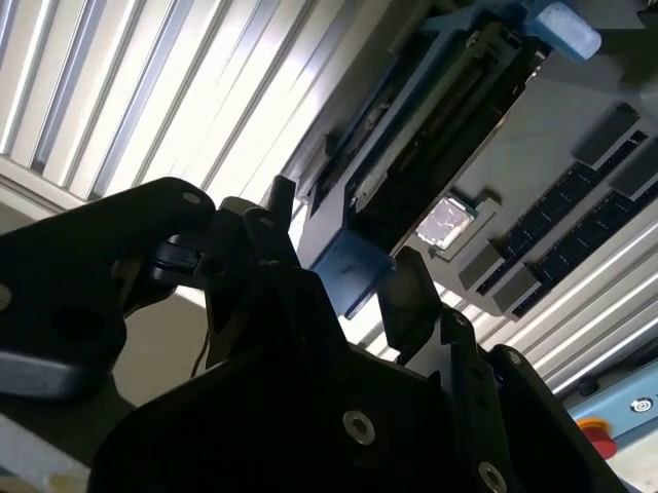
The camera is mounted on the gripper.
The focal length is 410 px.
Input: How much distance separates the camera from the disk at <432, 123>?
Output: Somewhere near 111 millimetres.
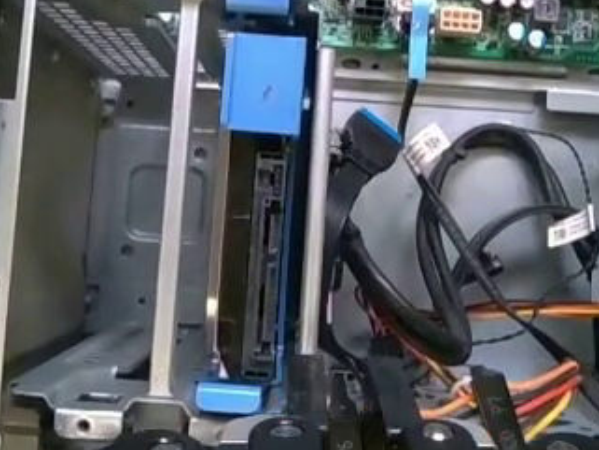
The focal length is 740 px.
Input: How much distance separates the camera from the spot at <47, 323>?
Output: Somewhere near 281 millimetres.
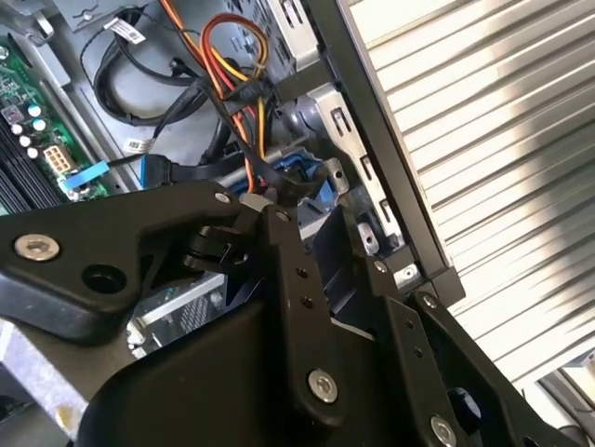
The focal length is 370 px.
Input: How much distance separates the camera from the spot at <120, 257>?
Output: Somewhere near 72 millimetres.
